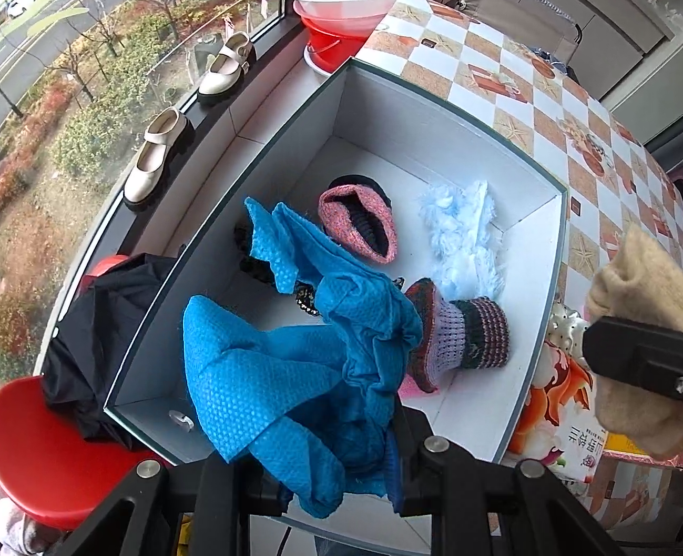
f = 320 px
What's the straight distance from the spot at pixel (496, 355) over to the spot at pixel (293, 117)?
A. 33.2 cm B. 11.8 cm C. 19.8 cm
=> C. 19.8 cm
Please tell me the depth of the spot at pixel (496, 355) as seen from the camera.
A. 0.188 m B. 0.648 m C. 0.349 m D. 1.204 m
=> A. 0.188 m
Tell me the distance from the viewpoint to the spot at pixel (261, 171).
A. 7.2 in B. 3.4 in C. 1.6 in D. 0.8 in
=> A. 7.2 in
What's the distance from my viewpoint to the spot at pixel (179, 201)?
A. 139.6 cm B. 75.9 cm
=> B. 75.9 cm
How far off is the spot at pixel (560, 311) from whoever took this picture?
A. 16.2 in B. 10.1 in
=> B. 10.1 in
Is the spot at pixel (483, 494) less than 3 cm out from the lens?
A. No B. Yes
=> A. No
